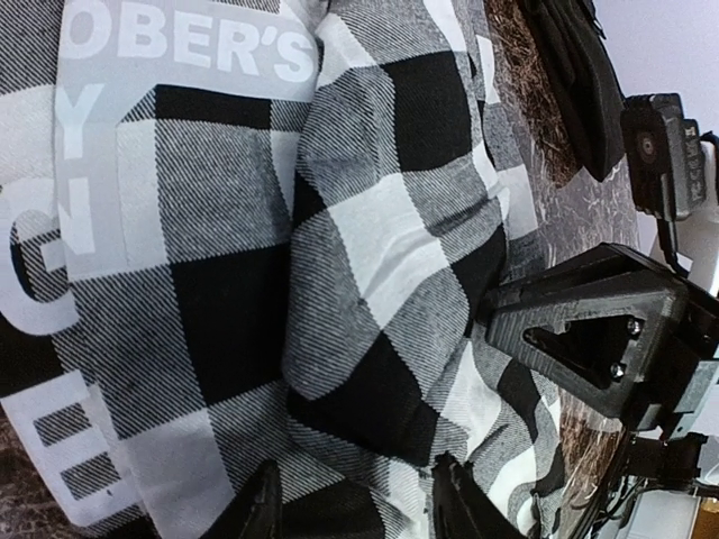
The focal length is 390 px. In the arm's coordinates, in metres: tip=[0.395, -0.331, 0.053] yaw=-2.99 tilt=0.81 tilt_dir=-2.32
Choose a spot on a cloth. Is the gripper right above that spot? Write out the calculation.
Cloth: pixel (265, 199)
Where the gripper would land: (341, 465)
Error right in the picture ≈ -0.016 m
Error up in the picture ≈ 0.073 m
Picture right, in the arm's axes = (cos(yaw), sin(yaw)) = (cos(-2.99), sin(-2.99)) = (-0.989, -0.151)
Picture up, in the arm's axes = (-sin(yaw), cos(yaw)) = (0.151, -0.989)
Move = error right × picture right + error up × picture up = -0.016 × (-0.989, -0.151) + 0.073 × (0.151, -0.989) = (0.027, -0.070) m
Goal = tip + move = (0.395, -0.331) + (0.027, -0.070) = (0.422, -0.401) m
Length of the move = √(0.027² + (-0.070)²) = 0.075 m
Lined up (within 0.02 m)? 0.075 ≥ 0.02, so no
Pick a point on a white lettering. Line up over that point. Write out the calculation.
White lettering: pixel (140, 19)
Where the gripper would land: (341, 465)
Error right in the picture ≈ -0.057 m
Error up in the picture ≈ 0.116 m
Picture right, in the arm's axes = (cos(yaw), sin(yaw)) = (cos(-2.99), sin(-2.99)) = (-0.989, -0.151)
Picture up, in the arm's axes = (-sin(yaw), cos(yaw)) = (0.151, -0.989)
Move = error right × picture right + error up × picture up = -0.057 × (-0.989, -0.151) + 0.116 × (0.151, -0.989) = (0.074, -0.106) m
Goal = tip + move = (0.395, -0.331) + (0.074, -0.106) = (0.469, -0.437) m
Length of the move = √(0.074² + (-0.106)²) = 0.129 m
Lined up already (within 0.02 m)? 0.129 ≥ 0.02, so no
